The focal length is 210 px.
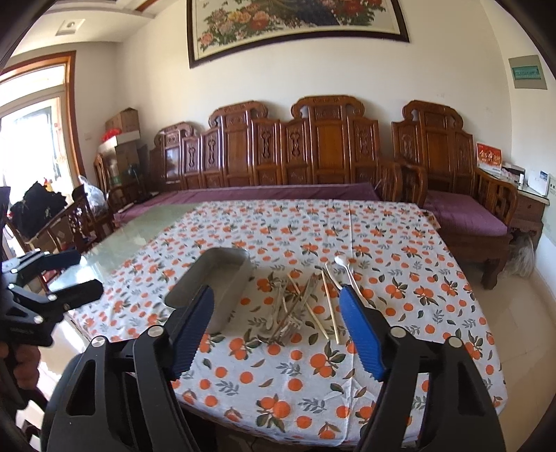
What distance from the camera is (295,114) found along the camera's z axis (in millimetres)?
1375

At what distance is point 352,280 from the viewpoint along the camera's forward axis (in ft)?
1.414

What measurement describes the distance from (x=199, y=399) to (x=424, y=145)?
5.557 feet

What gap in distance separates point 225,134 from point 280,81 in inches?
24.28

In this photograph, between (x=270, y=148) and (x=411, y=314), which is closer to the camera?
(x=411, y=314)

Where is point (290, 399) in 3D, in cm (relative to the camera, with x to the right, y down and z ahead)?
(1.9, 22.9, 23.2)

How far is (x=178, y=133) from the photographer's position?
1.684 meters

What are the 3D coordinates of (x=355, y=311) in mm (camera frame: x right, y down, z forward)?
(39, 38, 97)

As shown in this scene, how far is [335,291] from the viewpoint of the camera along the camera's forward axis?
0.416 m

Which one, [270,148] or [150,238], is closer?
[150,238]

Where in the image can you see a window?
(32,139)

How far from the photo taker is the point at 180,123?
5.393 feet

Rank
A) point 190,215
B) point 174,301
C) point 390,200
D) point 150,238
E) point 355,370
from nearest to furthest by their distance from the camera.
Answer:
point 355,370 < point 174,301 < point 150,238 < point 190,215 < point 390,200

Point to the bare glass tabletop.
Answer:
(139,229)

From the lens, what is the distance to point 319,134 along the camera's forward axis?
1.364 m

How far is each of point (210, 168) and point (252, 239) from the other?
1.284 m

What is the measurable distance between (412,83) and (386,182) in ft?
2.920

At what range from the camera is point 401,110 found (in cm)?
114.8

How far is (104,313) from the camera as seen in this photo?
38.5cm
